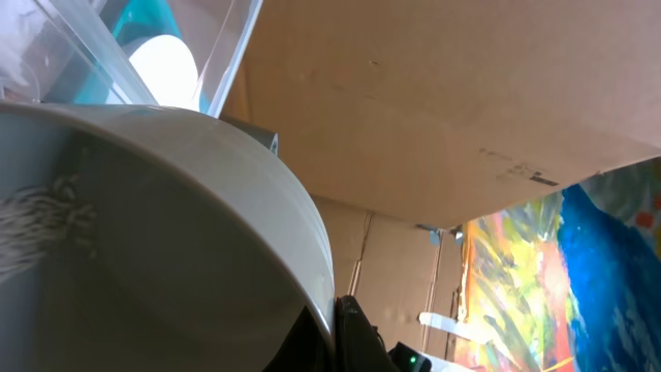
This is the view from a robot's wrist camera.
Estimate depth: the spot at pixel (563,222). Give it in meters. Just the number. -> 1.403
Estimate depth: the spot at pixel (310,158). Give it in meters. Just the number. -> 0.993
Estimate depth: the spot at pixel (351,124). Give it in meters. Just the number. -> 0.761
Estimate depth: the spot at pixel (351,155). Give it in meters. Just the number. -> 0.903
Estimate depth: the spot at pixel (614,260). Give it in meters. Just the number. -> 1.395
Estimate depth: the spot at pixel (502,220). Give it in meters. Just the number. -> 1.338
